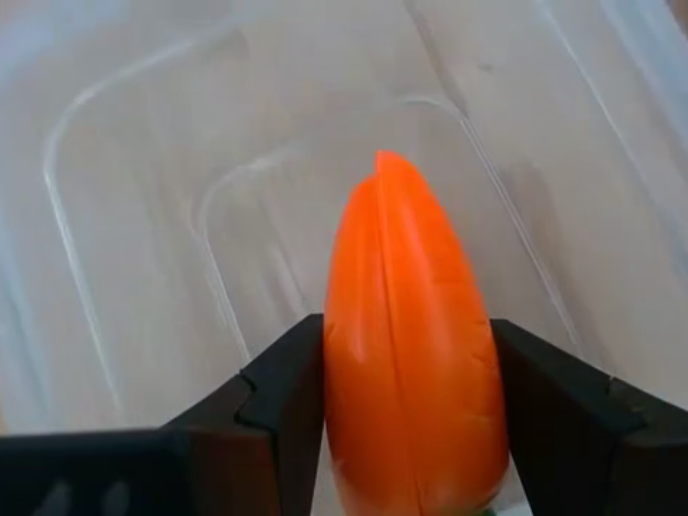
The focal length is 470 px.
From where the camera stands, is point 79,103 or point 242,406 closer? point 242,406
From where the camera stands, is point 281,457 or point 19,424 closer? point 281,457
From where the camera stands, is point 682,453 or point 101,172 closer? point 682,453
